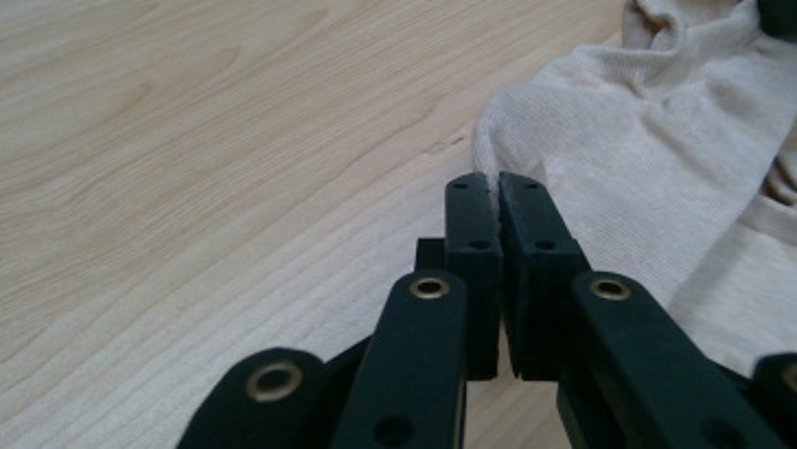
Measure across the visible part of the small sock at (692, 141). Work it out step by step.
Real size ≈ 8.1 cm
Edge pixels: (579, 47), (754, 192)
Size in pixels = √((754 - 579)² + (192 - 47)²) = 227 px
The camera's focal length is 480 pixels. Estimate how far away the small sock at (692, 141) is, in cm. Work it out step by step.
Distance from the camera = focal length · real size / size in pixels = 480 · 8.1 / 227 = 17.1 cm
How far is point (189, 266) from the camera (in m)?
0.166
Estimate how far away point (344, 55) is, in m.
0.232
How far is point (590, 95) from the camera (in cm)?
16.9
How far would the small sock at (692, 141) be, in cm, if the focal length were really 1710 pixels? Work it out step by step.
Distance from the camera = focal length · real size / size in pixels = 1710 · 8.1 / 227 = 61.0 cm
